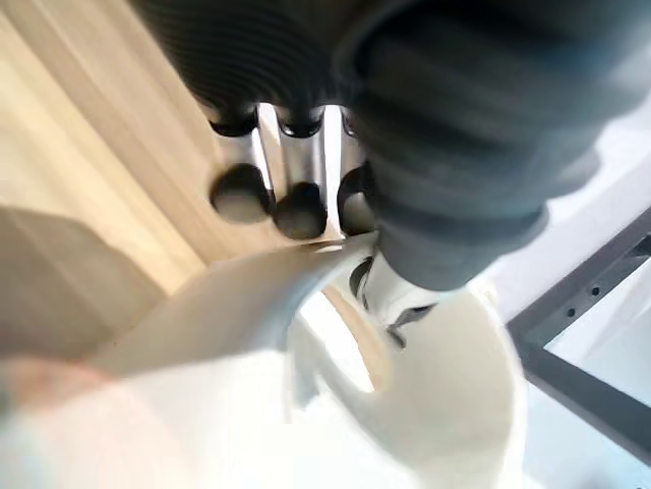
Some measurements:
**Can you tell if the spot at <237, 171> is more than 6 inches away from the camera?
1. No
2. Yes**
1

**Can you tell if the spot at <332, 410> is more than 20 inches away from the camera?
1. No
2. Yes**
1

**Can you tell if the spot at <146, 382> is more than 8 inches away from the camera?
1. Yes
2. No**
2

